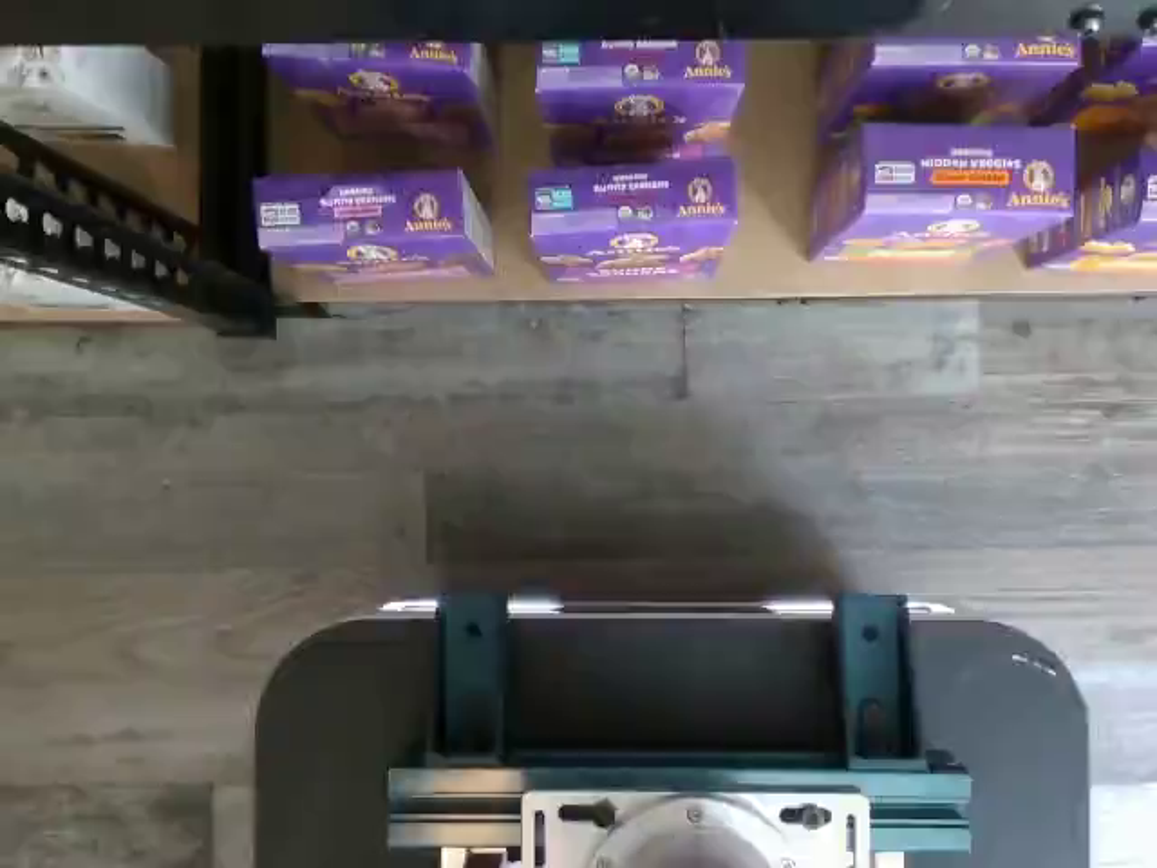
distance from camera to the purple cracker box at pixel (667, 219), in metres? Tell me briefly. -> Maybe 0.721 meters.
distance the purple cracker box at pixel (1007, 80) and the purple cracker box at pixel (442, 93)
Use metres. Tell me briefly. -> 0.393 meters
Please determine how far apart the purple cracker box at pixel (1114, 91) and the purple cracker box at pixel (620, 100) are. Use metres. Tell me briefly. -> Around 0.373 meters.
